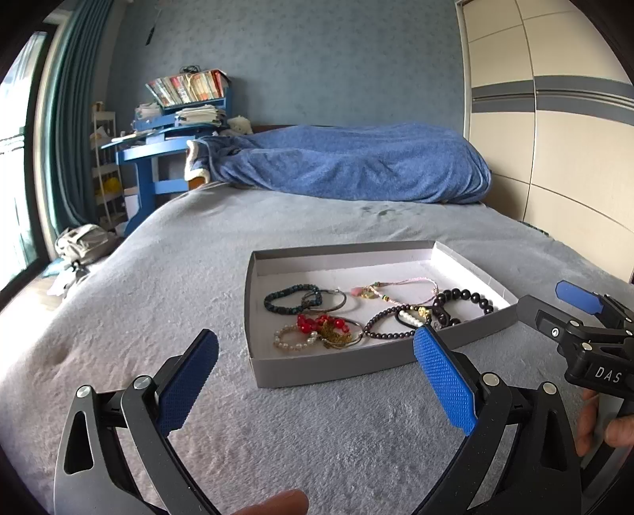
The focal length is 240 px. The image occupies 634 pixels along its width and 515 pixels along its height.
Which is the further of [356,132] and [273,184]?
[356,132]

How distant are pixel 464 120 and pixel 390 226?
192.4cm

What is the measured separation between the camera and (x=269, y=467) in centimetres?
10.8

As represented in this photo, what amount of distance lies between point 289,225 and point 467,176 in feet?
2.747

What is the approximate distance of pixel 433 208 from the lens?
828mm

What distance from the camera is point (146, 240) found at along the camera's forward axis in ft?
1.344

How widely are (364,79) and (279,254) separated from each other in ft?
6.027

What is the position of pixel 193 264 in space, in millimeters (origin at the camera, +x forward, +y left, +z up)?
(349, 194, -4)

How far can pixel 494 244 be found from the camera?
499 mm

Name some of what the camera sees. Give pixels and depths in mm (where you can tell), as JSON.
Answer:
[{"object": "pink cord bracelet", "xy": [400, 287]}, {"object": "grey bedspread", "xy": [138, 297], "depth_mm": 251}, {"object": "shallow grey box", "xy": [329, 370], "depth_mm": 168}]

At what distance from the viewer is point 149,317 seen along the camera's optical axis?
22.5cm

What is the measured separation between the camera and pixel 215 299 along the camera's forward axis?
273 mm

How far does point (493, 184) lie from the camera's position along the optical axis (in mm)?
1422

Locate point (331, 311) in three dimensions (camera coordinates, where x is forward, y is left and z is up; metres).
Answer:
(0.263, -0.016, -0.054)

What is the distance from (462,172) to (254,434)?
3.683ft

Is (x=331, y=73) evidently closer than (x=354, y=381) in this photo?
No

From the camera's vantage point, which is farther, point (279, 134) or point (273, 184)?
point (279, 134)

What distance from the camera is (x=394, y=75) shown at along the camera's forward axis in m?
1.447
